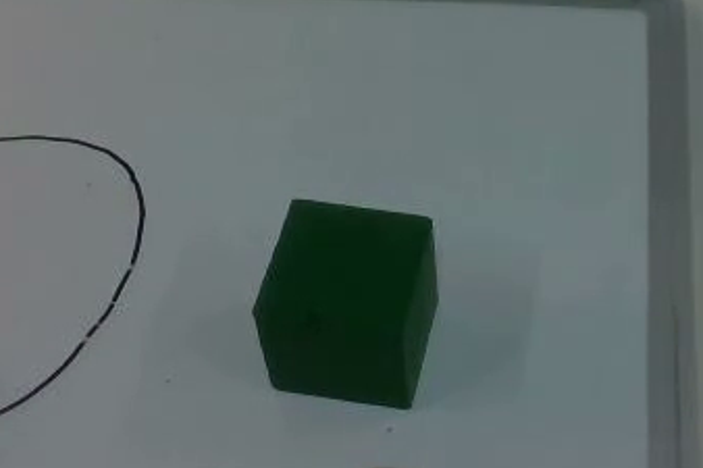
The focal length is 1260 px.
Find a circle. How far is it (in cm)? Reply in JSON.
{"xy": [138, 229], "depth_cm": 48.9}
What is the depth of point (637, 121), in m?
0.520
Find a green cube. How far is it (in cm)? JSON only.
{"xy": [348, 300], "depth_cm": 39.9}
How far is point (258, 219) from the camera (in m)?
0.490
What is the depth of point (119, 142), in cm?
52.1
